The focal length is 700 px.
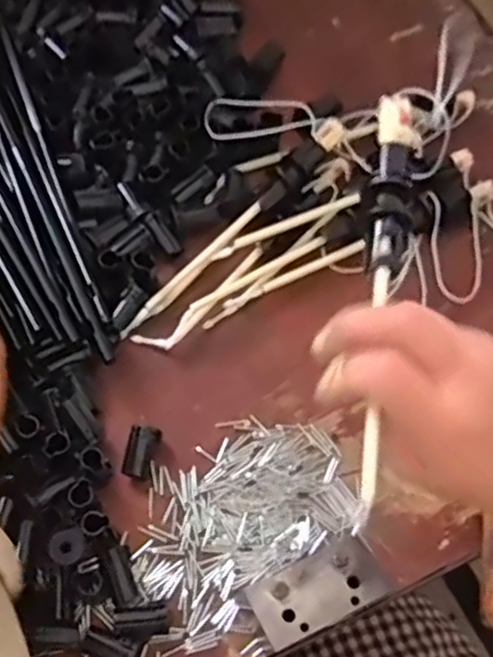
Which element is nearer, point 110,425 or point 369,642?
point 110,425

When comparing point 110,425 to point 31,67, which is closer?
point 110,425

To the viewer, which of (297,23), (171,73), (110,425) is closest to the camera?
(110,425)

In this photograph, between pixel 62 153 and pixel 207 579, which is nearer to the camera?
pixel 207 579

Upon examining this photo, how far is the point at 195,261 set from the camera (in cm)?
52.9

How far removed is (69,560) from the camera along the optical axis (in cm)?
40.2

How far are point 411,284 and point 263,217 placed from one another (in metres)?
0.121

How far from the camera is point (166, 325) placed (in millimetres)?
519

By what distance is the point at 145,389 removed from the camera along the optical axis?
1.627ft

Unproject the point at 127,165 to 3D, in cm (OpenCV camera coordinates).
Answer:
(-9.4, -12.2, 56.1)

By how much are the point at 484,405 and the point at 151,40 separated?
443 millimetres

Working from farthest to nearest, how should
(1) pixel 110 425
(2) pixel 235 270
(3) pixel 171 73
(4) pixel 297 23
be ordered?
(4) pixel 297 23
(3) pixel 171 73
(2) pixel 235 270
(1) pixel 110 425

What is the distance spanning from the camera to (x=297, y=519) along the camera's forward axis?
460 mm

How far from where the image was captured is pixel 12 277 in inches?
18.42

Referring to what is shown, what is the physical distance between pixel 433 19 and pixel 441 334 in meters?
0.458

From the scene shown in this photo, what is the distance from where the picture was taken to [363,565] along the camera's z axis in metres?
0.418

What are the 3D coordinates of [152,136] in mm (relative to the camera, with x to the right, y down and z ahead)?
(-75, -144, 567)

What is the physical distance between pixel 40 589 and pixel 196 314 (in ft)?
0.713

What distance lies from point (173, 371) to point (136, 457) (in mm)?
75

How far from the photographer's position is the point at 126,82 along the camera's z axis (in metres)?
0.599

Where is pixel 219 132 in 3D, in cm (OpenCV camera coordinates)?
(-2.5, -14.8, 58.0)

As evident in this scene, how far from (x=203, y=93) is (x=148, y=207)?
0.364 feet

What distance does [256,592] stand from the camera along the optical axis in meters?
0.401
